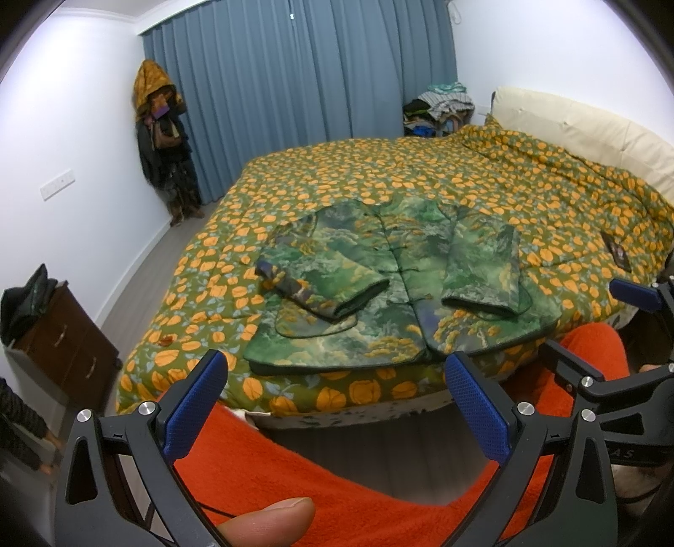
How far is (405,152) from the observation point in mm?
1444

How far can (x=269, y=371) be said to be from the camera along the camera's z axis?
371 mm

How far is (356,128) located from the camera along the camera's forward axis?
7.632ft

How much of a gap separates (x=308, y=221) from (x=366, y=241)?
0.198m

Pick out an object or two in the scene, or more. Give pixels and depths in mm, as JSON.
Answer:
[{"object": "orange rug", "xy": [295, 463], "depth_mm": 260}, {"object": "bed", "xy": [527, 177], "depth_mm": 967}]

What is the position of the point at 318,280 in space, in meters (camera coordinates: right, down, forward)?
(-0.030, 0.002, 0.491)

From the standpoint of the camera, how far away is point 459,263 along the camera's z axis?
482mm

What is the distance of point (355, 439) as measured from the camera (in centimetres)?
69.8

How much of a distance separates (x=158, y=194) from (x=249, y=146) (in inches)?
42.13

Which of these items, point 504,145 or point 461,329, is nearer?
point 461,329

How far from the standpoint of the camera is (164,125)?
1625mm

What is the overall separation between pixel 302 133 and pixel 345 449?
2.611 meters

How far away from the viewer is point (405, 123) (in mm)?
2272

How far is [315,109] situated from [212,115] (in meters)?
1.069

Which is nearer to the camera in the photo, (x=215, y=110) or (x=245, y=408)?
(x=245, y=408)

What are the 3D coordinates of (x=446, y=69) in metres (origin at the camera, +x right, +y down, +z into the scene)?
(1.235, -2.334, 1.970)

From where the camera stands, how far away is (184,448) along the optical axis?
67mm

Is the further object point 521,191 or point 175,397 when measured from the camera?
point 521,191
